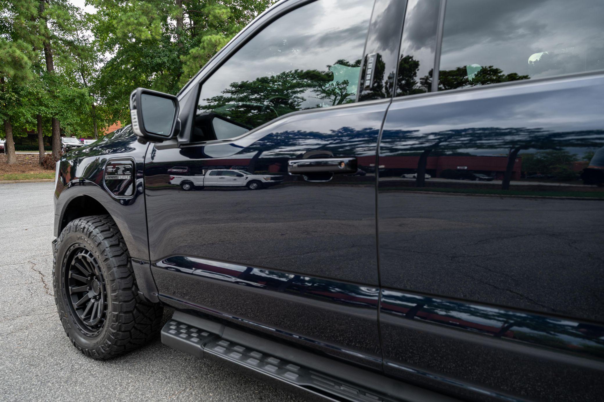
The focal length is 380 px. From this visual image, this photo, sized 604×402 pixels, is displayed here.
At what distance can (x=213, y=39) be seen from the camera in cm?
1329

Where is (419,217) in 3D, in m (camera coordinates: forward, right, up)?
(1.20, 0.37, -0.05)

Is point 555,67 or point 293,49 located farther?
point 293,49

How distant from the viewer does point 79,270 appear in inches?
98.1

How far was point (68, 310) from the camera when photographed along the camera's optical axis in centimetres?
248

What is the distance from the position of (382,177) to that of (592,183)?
1.80 ft

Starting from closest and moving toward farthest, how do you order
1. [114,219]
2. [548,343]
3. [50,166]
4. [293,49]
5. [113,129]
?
1. [548,343]
2. [293,49]
3. [114,219]
4. [50,166]
5. [113,129]

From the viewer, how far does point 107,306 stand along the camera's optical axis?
229 cm

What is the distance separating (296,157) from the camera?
143 cm

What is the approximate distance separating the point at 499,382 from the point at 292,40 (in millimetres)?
1514

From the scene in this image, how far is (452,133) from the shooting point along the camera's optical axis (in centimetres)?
114

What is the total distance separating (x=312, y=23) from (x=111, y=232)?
1661mm

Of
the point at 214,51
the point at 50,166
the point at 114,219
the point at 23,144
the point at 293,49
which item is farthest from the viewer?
the point at 23,144

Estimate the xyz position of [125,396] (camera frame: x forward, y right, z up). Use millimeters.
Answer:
(2033, -949, -1050)

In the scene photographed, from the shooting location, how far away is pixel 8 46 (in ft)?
44.7

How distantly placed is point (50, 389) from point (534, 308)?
2.41 m

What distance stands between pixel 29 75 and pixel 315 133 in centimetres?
1704

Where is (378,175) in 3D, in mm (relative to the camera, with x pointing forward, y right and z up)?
(1250, 254, 84)

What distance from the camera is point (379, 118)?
129 cm

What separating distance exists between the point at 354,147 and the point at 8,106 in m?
20.2

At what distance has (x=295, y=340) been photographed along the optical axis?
1.58m

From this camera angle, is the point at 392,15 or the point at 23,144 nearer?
the point at 392,15

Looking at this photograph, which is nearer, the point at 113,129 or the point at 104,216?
the point at 104,216
